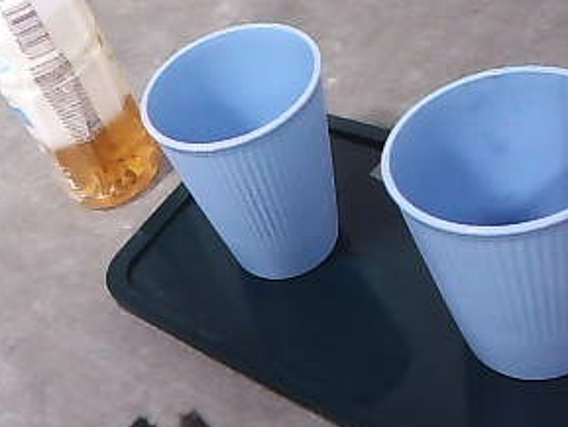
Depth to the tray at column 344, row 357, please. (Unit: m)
about 0.406m
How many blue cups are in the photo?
Two
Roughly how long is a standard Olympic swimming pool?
50 metres
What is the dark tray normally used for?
Carrying or holding food and drinks
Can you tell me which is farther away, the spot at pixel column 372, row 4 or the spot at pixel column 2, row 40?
the spot at pixel column 372, row 4
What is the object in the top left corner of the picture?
A bottle with amber liquid
